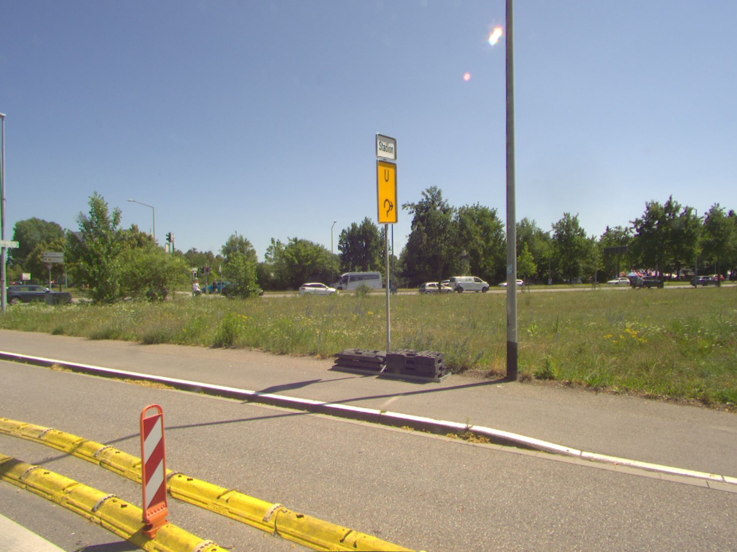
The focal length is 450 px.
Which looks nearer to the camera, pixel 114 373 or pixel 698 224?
pixel 114 373

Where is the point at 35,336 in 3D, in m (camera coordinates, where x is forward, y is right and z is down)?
(12.35, -9.25, 1.61)

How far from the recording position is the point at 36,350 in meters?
9.80

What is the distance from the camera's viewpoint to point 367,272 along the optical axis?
66979 millimetres

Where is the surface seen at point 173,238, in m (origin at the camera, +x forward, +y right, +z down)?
(37.51, -16.30, -3.03)

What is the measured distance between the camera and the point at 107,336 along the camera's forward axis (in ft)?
38.5

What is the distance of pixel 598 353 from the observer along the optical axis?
8244 millimetres

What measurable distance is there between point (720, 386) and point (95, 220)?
26226mm

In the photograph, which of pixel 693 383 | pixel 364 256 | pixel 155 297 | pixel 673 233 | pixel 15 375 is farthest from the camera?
pixel 364 256

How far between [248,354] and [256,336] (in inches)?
53.7

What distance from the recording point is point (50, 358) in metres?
8.91

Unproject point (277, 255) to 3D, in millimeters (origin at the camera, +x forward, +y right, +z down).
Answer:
(73151, -14695, -3223)

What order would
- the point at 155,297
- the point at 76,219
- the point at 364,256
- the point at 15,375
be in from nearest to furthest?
the point at 15,375, the point at 76,219, the point at 155,297, the point at 364,256

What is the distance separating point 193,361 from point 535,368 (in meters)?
5.91

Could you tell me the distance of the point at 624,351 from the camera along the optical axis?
7.88 m

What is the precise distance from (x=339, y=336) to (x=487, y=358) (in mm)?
3125

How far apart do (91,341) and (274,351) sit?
17.8 feet

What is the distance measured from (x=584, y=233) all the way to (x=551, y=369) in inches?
3260

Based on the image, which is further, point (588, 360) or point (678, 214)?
point (678, 214)

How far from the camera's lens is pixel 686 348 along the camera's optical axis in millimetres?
7836

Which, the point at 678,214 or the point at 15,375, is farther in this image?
the point at 678,214

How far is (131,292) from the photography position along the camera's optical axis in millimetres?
25875

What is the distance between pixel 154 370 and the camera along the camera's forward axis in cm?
766
